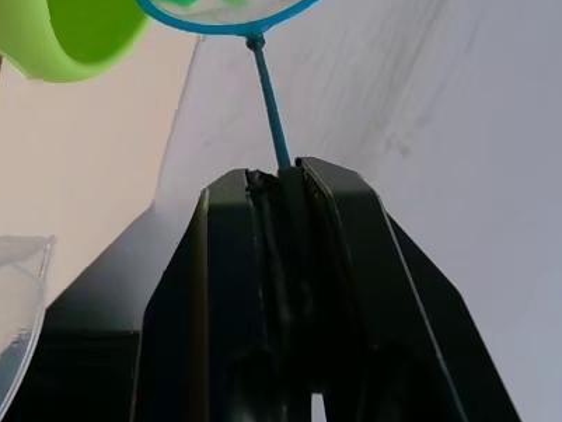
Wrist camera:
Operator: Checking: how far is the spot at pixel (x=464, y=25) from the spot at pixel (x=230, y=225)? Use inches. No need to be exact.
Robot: About 24in apart.
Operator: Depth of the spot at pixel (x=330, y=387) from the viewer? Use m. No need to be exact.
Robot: Around 0.07m.
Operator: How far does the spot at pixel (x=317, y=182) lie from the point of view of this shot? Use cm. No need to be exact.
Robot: 8cm.
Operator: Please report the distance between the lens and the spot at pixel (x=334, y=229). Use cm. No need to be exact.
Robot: The depth is 7cm.
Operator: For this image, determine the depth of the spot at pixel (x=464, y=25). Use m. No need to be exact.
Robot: The depth is 0.61m.
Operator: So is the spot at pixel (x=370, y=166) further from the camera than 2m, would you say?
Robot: no
